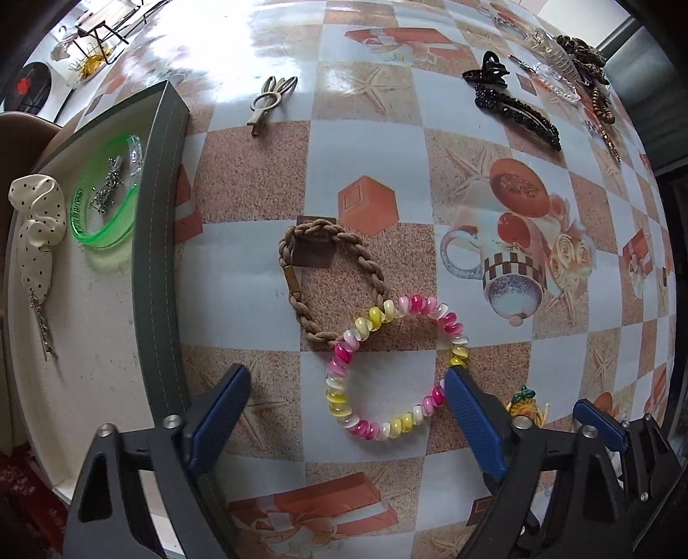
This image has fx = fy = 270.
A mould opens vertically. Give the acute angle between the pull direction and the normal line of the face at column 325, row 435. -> Around 0°.
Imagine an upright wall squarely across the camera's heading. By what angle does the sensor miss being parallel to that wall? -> Around 84°.
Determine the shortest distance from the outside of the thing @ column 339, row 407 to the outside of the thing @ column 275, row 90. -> Around 0.116 metres.
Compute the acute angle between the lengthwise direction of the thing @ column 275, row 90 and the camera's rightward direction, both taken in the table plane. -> Around 77°.
